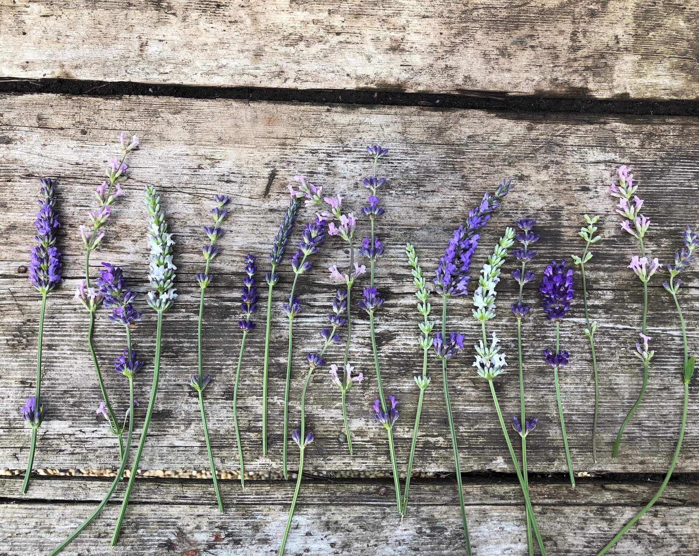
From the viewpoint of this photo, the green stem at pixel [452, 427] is 25.0 cm away.
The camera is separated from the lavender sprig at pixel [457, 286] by 25.3 cm.
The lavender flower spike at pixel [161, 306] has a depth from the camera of 25.1 cm.
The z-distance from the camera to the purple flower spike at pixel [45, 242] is 25.6 cm.
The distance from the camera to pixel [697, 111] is 28.5 cm.
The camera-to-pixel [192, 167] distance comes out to 27.1 cm.
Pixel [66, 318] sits 25.9 cm from the camera.
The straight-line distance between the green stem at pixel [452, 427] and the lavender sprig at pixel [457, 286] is 6.7 cm.
